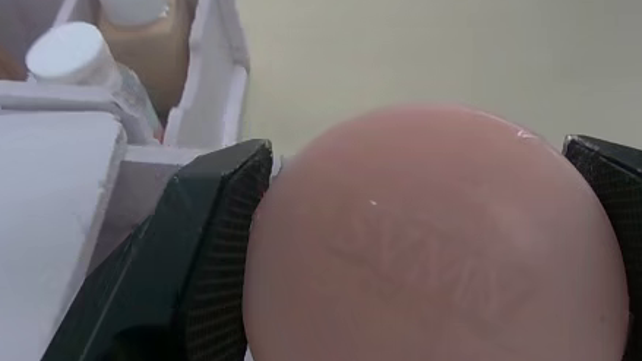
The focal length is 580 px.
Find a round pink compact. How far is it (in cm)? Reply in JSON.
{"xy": [439, 298], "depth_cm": 7.1}
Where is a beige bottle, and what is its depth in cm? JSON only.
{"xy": [146, 13], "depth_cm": 22.9}
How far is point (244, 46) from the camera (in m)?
0.295
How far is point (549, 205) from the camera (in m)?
0.076
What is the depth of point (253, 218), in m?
0.084
